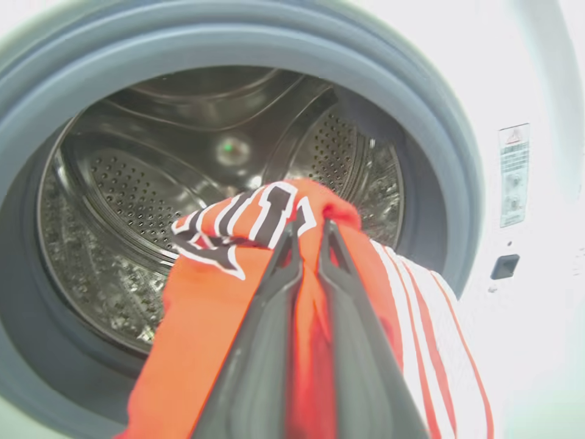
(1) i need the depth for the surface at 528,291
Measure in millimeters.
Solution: 251
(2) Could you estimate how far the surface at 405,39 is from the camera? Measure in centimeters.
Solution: 13.8
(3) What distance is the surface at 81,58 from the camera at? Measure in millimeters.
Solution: 125
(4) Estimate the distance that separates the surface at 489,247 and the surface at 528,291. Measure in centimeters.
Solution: 7.8
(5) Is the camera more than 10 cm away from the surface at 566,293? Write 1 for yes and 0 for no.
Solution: 1
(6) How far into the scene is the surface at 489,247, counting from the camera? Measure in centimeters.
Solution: 22.1
